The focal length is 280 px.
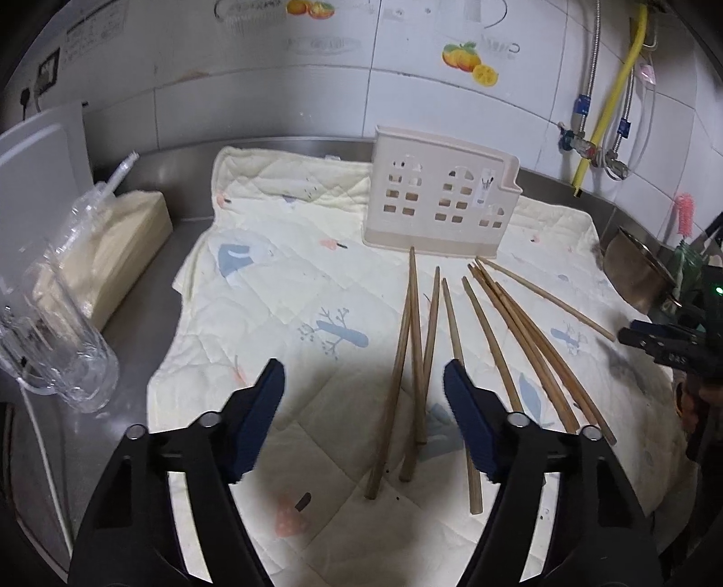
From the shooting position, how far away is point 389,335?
0.793 feet

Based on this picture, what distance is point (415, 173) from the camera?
0.278 metres

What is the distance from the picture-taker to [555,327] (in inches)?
10.67

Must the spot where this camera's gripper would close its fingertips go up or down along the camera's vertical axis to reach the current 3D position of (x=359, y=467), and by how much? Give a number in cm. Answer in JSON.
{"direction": "down", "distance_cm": 7.8}

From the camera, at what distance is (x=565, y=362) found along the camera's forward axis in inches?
9.13

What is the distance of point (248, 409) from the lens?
0.077 m

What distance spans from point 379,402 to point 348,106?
373 mm

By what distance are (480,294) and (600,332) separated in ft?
0.638

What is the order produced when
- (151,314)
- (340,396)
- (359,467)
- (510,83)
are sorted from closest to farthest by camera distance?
1. (359,467)
2. (340,396)
3. (151,314)
4. (510,83)

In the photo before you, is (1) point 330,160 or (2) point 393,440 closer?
(2) point 393,440

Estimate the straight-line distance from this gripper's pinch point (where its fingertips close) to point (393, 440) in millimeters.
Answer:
81

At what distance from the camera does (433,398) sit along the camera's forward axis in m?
0.200

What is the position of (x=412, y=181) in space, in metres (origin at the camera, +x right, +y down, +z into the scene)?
(0.053, -0.121, 0.285)

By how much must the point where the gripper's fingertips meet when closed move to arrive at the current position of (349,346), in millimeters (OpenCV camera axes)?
(-12, 11, 97)

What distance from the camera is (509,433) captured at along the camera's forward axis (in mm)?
66

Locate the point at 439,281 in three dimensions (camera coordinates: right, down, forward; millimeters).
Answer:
(86, -12, 311)

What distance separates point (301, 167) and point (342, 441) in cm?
32.3

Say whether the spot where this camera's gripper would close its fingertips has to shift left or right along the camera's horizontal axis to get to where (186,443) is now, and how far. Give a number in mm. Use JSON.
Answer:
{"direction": "left", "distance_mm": 50}

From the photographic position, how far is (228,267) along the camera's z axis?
0.891 feet

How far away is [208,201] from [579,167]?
2.298 ft

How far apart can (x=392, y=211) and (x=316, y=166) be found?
123 millimetres

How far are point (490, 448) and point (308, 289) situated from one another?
0.231 m

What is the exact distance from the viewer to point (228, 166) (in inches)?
12.45

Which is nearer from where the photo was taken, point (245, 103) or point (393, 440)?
point (393, 440)

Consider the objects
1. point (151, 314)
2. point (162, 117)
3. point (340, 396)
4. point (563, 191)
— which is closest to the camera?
point (340, 396)

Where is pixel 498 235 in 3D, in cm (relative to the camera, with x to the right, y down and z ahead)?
(18.1, -7.6, 34.0)

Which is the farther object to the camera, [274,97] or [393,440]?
[274,97]
